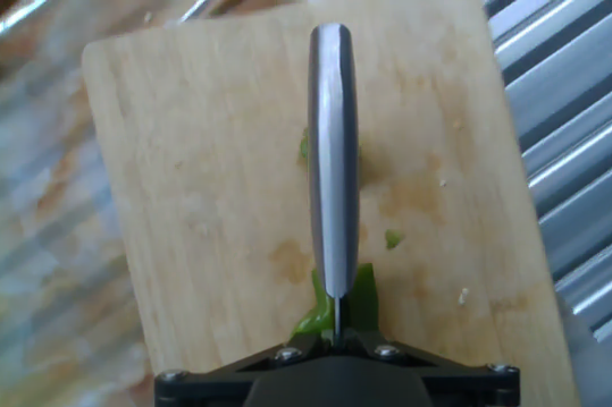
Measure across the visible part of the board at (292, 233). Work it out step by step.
Physical size ≈ 23.3 cm
Endpoints: (130, 270), (524, 181)
Apparent size = √((524 − 130)² + (270 − 181)²) = 404 px
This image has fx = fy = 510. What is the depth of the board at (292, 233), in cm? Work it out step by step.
Depth = focal length × physical size ÷ apparent size = 510 × 23.3 ÷ 404 = 29.4 cm
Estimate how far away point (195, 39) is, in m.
0.299
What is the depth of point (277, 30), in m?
0.299
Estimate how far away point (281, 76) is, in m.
0.298
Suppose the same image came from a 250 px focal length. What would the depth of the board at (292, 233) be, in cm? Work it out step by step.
Depth = focal length × physical size ÷ apparent size = 250 × 23.3 ÷ 404 = 14.4 cm
